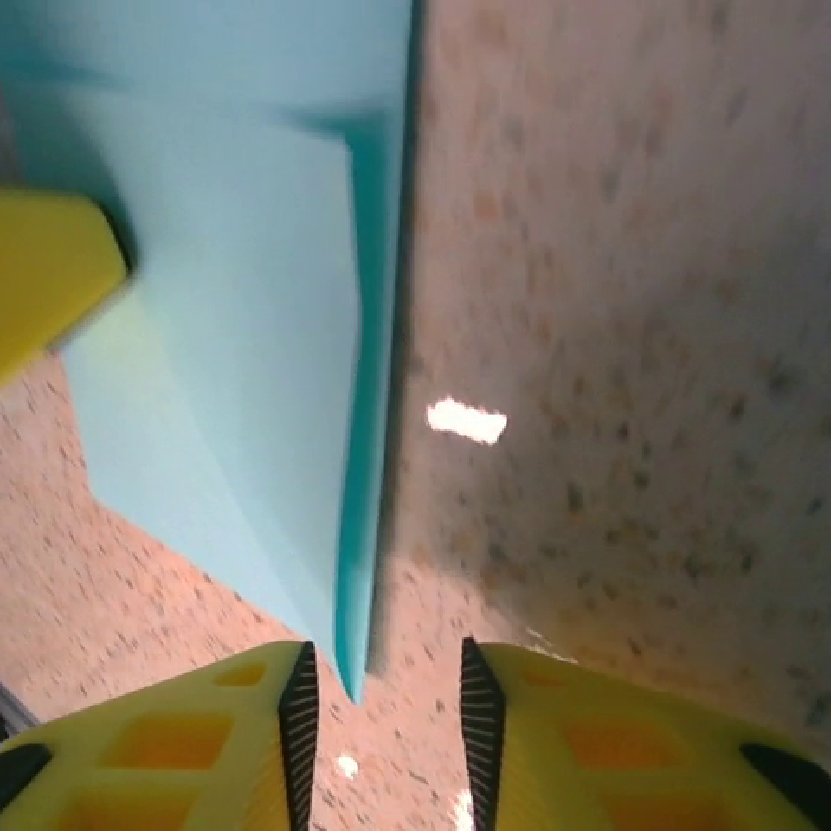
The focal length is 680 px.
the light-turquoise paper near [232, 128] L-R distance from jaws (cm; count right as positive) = -2.2
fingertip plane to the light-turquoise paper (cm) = 3.2
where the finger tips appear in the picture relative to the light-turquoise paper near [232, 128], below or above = below
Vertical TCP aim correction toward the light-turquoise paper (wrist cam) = up
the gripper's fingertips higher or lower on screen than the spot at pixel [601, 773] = higher
